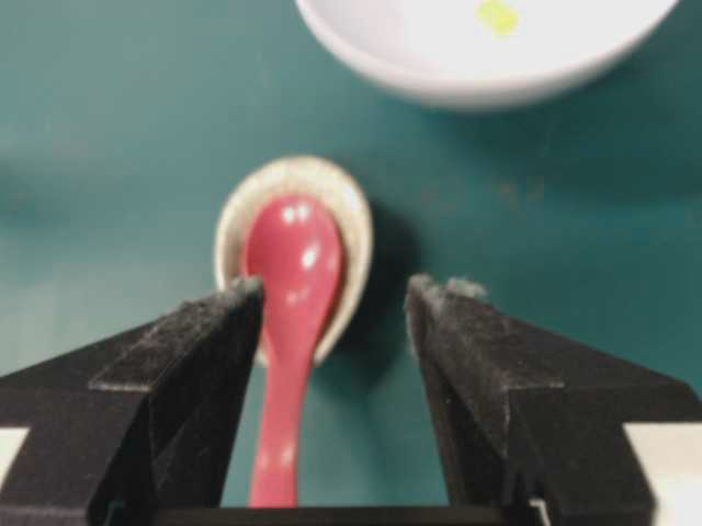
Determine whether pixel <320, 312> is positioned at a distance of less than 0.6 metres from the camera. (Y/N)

Y.

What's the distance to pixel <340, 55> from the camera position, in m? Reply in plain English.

The camera is separated from pixel <340, 55> by 0.254 metres.

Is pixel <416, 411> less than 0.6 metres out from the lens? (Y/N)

Y.

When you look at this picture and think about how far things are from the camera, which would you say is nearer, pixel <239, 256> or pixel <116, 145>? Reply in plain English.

Between pixel <239, 256> and pixel <116, 145>, the one more in the foreground is pixel <239, 256>.

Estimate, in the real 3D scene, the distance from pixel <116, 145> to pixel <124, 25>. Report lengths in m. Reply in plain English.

The Euclidean distance from pixel <116, 145> to pixel <124, 25> measures 0.077 metres.

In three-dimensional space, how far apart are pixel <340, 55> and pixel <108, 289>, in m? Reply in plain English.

The distance of pixel <340, 55> from pixel <108, 289> is about 0.149 metres.

